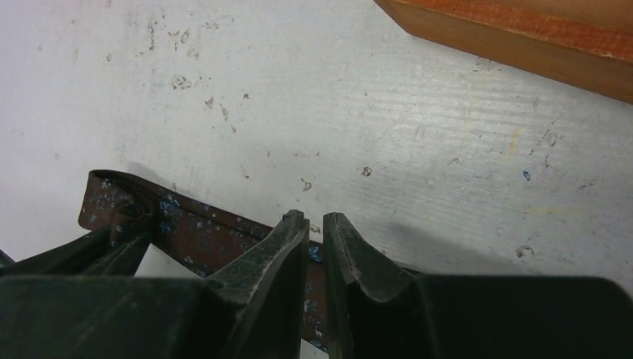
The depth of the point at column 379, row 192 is 18.0 centimetres.
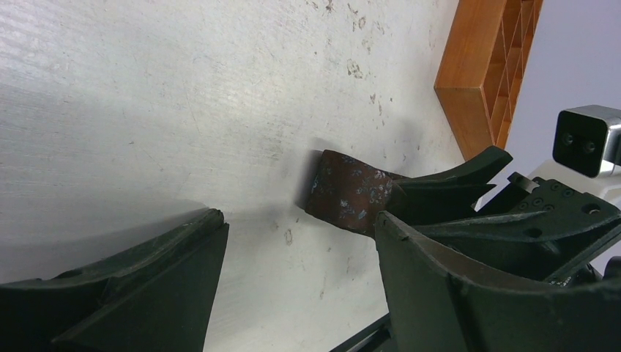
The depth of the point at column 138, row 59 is 11.3 centimetres.
